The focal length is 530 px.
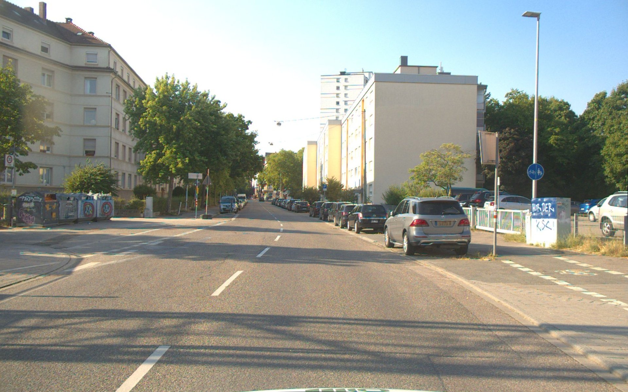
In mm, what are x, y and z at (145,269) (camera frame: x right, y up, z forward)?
(-3799, -1604, 11542)

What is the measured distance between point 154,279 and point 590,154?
68401 mm

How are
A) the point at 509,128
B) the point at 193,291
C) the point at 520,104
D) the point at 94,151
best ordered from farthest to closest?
the point at 520,104, the point at 509,128, the point at 94,151, the point at 193,291

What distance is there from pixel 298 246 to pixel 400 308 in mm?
10840

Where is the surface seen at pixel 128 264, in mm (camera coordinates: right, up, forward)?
(-4545, -1614, 12552)

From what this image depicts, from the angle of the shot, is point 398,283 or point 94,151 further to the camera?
point 94,151

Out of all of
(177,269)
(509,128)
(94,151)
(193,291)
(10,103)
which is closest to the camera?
(193,291)

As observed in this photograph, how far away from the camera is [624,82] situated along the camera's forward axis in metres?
65.8

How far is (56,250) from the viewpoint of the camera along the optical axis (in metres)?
16.3

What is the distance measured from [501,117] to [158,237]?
56.4 m

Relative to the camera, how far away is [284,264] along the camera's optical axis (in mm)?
12991

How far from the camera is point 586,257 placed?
14773 mm

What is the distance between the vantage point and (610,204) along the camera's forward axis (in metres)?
20.9

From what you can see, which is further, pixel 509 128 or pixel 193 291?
pixel 509 128

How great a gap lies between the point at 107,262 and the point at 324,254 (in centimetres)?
610

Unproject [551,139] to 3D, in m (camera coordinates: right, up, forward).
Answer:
(27.01, 5.86, 61.48)

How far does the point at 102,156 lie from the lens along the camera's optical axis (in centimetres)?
5417

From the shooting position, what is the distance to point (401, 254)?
16.6 m

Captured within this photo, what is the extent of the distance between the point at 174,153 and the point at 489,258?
31.9 meters

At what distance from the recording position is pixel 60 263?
41.7 ft

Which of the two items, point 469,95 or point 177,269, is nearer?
point 177,269

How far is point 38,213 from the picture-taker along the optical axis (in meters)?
27.4

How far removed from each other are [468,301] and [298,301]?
9.02 feet
